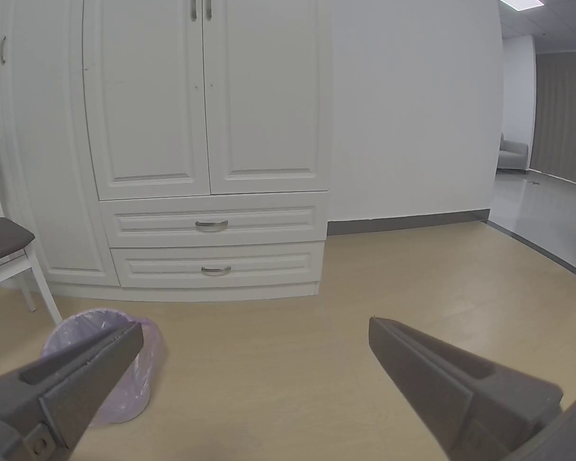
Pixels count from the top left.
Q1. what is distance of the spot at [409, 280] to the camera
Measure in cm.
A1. Roughly 113.0cm from the viewpoint.

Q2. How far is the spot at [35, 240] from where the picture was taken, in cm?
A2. The depth is 68.0cm.

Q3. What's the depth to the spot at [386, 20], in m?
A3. It's about 1.066m away.

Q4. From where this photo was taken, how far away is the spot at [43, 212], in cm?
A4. It's about 64.9cm away.

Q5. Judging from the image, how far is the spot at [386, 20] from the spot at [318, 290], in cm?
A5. That's roughly 148.6cm.

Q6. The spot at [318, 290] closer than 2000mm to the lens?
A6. yep

